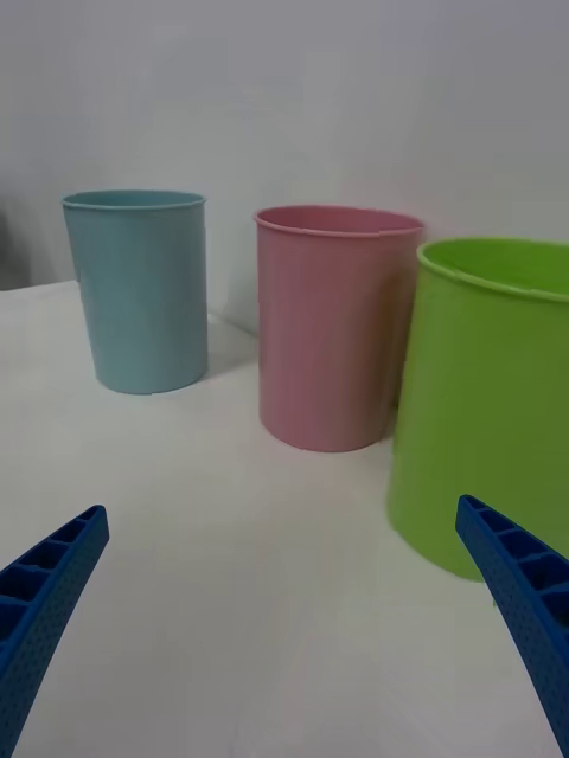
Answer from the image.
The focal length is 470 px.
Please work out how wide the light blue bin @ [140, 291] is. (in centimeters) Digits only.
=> 14.4
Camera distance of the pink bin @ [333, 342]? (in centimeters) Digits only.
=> 42.2
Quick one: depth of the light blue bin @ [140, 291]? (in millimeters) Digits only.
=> 514
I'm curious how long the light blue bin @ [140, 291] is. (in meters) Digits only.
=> 0.269
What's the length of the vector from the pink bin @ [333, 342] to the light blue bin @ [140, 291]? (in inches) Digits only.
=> 9.1
